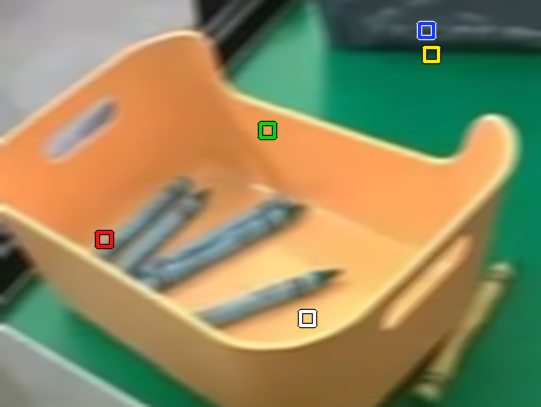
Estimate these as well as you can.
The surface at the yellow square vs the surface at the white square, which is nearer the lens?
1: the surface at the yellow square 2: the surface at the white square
2
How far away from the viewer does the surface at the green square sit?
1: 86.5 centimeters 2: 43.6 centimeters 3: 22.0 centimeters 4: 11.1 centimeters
2
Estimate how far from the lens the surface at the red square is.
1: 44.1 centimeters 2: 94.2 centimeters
1
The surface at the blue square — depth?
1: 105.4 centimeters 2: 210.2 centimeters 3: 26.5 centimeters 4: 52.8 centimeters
4
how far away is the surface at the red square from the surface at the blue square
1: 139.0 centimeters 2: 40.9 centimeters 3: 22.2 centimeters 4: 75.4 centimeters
3
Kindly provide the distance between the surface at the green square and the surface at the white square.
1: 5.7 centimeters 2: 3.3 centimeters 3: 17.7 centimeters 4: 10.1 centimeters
4
